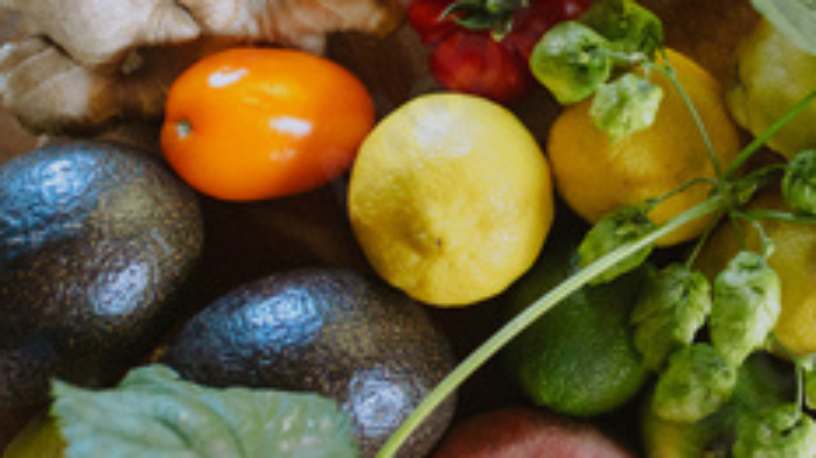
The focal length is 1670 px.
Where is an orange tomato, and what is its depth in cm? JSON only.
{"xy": [264, 124], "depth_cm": 55.2}
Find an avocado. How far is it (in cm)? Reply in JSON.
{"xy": [54, 274], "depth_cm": 51.4}
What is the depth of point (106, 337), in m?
0.525
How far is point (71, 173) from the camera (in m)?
0.531
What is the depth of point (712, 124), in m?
0.552
